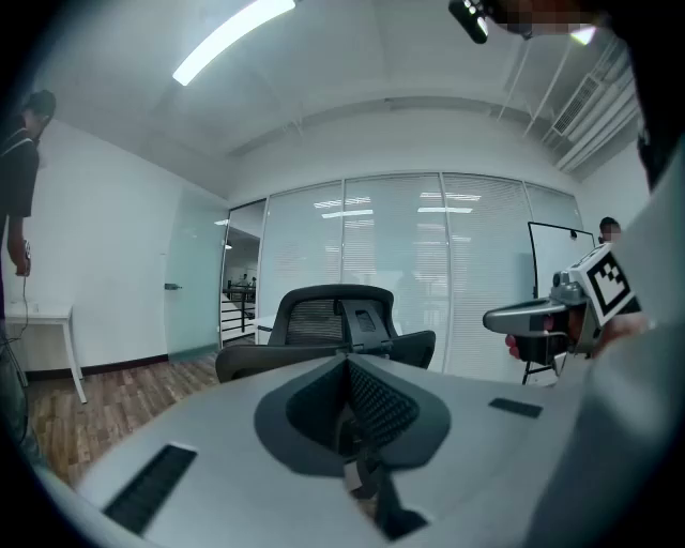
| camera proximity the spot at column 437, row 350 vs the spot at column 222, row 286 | The spot at column 437, row 350. |
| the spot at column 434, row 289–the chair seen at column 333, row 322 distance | 1.33 m. |
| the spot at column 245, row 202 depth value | 2.05 m. |
